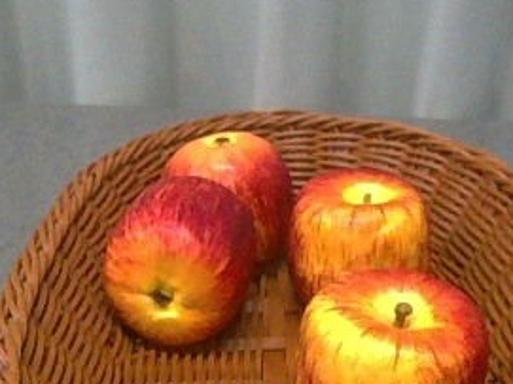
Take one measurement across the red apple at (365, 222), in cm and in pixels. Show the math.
Real span ≈ 6.4 cm
Edge pixels: (287, 245), (424, 206)
Apparent span = √((424 − 287)² + (245 − 206)²) = 142 px
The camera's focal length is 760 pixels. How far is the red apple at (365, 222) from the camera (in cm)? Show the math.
Distance = focal length × real span / apparent span = 760 × 6.4 / 142 = 34.3 cm
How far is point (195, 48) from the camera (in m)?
0.69
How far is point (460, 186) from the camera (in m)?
0.41
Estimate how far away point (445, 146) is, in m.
0.42
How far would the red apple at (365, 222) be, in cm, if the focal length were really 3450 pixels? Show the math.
Distance = focal length × real span / apparent span = 3450 × 6.4 / 142 = 155.5 cm
